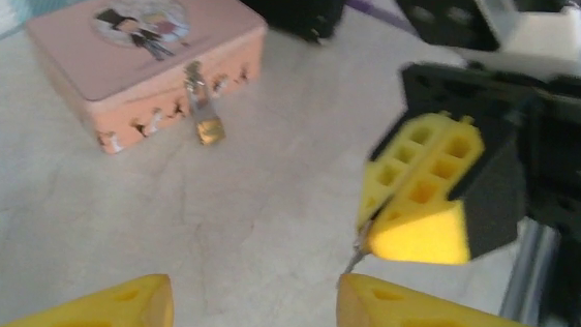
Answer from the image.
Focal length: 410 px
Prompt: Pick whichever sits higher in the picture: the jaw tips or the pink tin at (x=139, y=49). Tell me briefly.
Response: The pink tin at (x=139, y=49) is higher in the picture.

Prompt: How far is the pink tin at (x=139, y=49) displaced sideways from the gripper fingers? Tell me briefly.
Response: Best guess: 5.0 inches to the left.

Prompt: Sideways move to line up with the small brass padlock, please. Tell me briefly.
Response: Roughly 2.0 inches to the left.

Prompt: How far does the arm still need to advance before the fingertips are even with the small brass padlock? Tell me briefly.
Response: The small brass padlock is 14.5 inches ahead.

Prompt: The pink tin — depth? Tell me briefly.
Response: Close to 18.1 inches.

